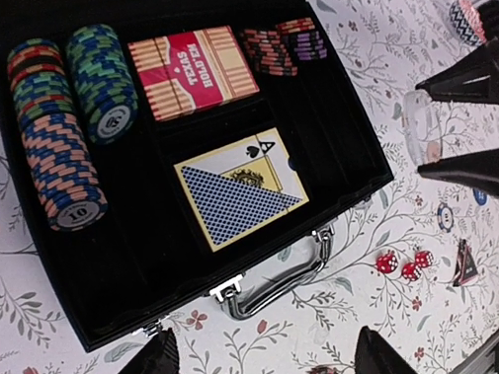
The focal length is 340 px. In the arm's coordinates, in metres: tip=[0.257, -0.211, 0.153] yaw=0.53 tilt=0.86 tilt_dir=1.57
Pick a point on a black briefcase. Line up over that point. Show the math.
Black briefcase: at (122, 271)
Where the gripper would land: (173, 306)
Offset right in the image ≈ -0.031 m
Offset up in the image ≈ 0.020 m
Image right, in the arm's axes = (cos(yaw), sin(yaw)) = (cos(0.53), sin(0.53)) = (0.863, 0.506)
Image up, in the arm's axes = (-sin(yaw), cos(yaw)) = (-0.506, 0.863)
Move = offset right × image right + offset up × image up = -0.031 × (0.863, 0.506) + 0.020 × (-0.506, 0.863) = (-0.037, 0.002) m
New position = tip + move = (0.257, -0.211) + (-0.037, 0.002) = (0.220, -0.209) m
Distance to move = √((-0.037)² + 0.002²) = 0.037 m
Already lined up (within 0.02 m)? 0.037 ≥ 0.02, so no
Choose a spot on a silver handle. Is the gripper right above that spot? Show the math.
Silver handle: at (242, 310)
Where the gripper would land: (173, 306)
Offset right in the image ≈ 0.060 m
Offset up in the image ≈ -0.008 m
Image right, in the arm's axes = (cos(yaw), sin(yaw)) = (cos(0.53), sin(0.53)) = (0.863, 0.506)
Image up, in the arm's axes = (-sin(yaw), cos(yaw)) = (-0.506, 0.863)
Move = offset right × image right + offset up × image up = 0.060 × (0.863, 0.506) + (-0.008) × (-0.506, 0.863) = (0.056, 0.023) m
New position = tip + move = (0.257, -0.211) + (0.056, 0.023) = (0.313, -0.188) m
Distance to move = √(0.056² + 0.023²) = 0.061 m
Lined up (within 0.02 m)? 0.061 ≥ 0.02, so no
